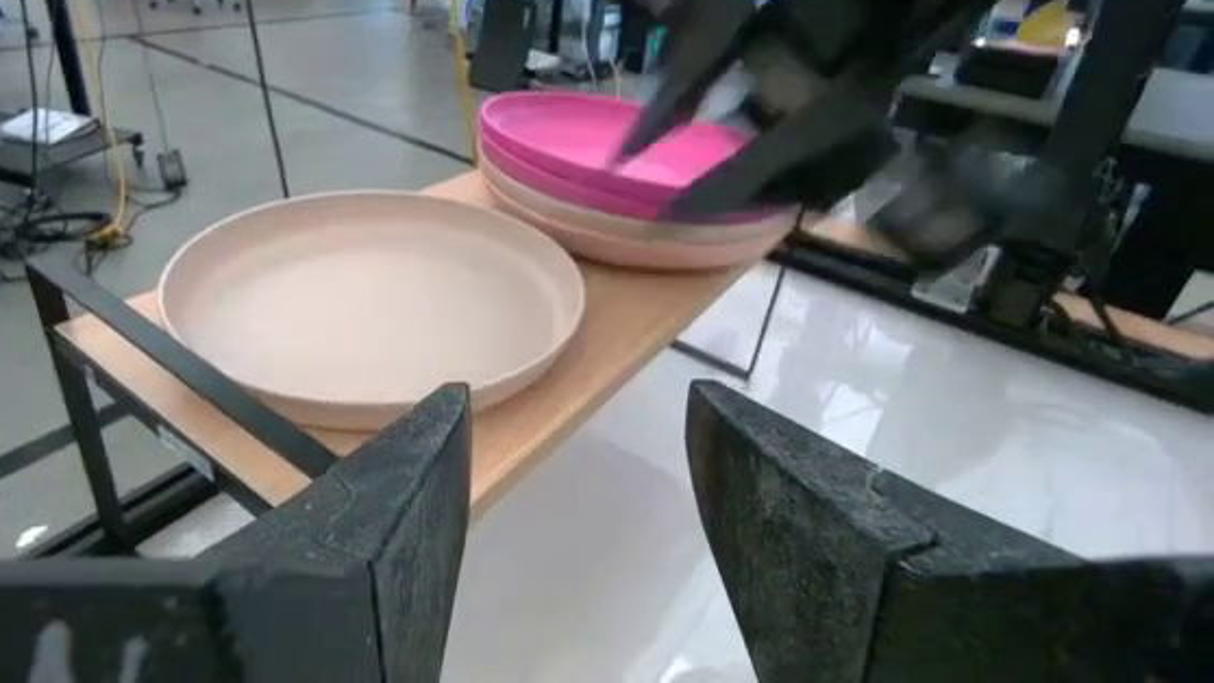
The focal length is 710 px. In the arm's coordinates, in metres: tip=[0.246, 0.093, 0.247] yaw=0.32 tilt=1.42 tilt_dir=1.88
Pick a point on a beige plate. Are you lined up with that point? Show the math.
Beige plate: pixel (368, 303)
Where the gripper would land if lowered straight down: below the picture
Offset right in the picture ≈ -0.077 m
Offset up in the picture ≈ 0.211 m
Picture right, in the arm's axes = (cos(yaw), sin(yaw)) = (cos(0.32), sin(0.32)) = (0.949, 0.315)
Picture up, in the arm's axes = (-sin(yaw), cos(yaw)) = (-0.315, 0.949)
Move = offset right × picture right + offset up × picture up = -0.077 × (0.949, 0.315) + 0.211 × (-0.315, 0.949) = (-0.140, 0.176) m
New position = tip + move = (0.246, 0.093) + (-0.140, 0.176) = (0.106, 0.269) m
Distance to move = √((-0.140)² + 0.176²) = 0.225 m
Lined up (within 0.02 m)? 0.225 ≥ 0.02, so no
